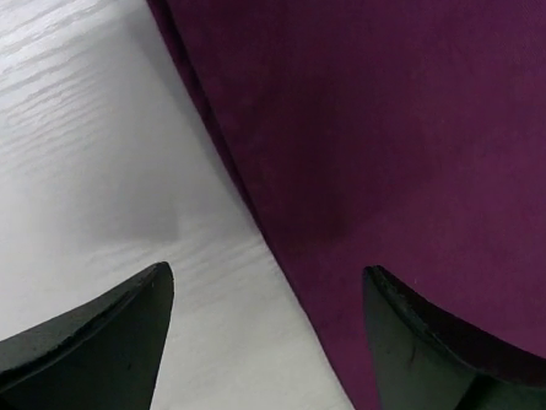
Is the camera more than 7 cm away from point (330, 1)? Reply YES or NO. YES
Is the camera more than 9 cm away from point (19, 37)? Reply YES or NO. YES
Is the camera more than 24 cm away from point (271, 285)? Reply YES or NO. NO
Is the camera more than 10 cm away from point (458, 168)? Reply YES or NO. YES
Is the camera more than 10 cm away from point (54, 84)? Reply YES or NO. YES
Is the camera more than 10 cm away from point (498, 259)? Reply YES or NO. YES
